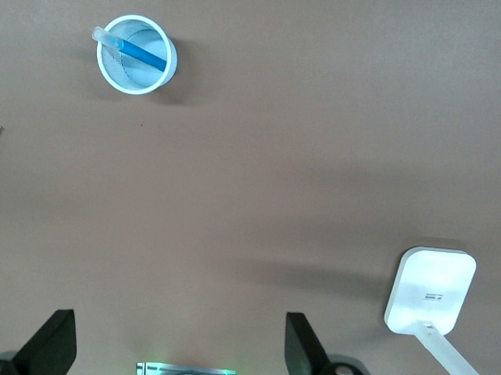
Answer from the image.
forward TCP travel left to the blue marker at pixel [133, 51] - 306 millimetres
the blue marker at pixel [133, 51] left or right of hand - left
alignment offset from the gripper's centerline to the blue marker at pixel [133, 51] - left by 78 millimetres / up by 200 millimetres
